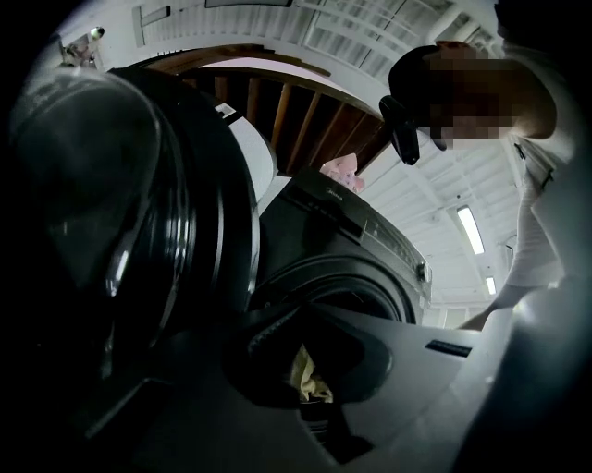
(1) Guess how far the machine at (362,249) is from the lens.
a. 28.0 centimeters
b. 53.0 centimeters
Solution: a
(2) Need depth of pixel (413,268) from the camera.
a. 6.8 centimeters
b. 14.9 centimeters
c. 32.9 centimeters
Solution: c
(3) Could you estimate how far pixel (403,220) is from the camera?
a. 229.5 centimeters
b. 64.6 centimeters
c. 98.6 centimeters
d. 150.5 centimeters
Solution: a
(4) What's the range from the camera to pixel (406,196)?
a. 68.8 centimeters
b. 113.6 centimeters
c. 187.4 centimeters
d. 309.3 centimeters
Solution: c
